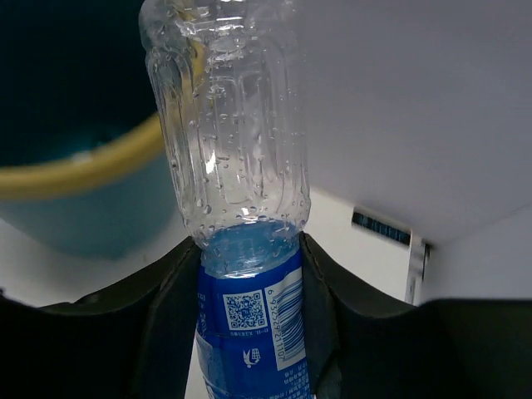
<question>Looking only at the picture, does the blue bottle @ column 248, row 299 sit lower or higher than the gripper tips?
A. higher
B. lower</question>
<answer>B</answer>
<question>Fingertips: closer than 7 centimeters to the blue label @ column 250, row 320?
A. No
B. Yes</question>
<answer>B</answer>
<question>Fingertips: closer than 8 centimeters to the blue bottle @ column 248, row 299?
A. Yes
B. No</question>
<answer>A</answer>
